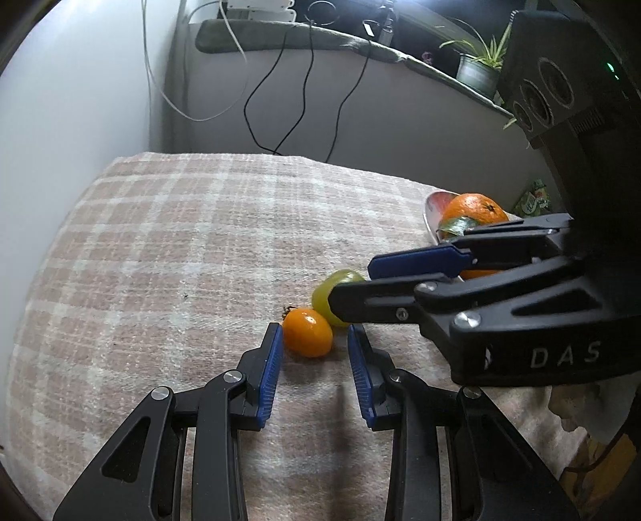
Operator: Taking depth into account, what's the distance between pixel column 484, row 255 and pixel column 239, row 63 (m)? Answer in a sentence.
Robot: The vector from pixel column 484, row 255 to pixel column 239, row 63 has a length of 0.506 metres.
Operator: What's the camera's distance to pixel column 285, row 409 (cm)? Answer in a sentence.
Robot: The range from the camera to pixel column 285, row 409 is 10.5 centimetres.
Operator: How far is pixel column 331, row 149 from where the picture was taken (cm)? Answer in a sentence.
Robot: Seen from the camera, pixel column 331, row 149 lies at a depth of 53.7 centimetres.
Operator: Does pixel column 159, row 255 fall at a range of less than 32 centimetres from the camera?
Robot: yes
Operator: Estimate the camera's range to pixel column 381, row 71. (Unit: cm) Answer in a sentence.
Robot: The z-distance from the camera to pixel column 381, row 71 is 38.7 centimetres.
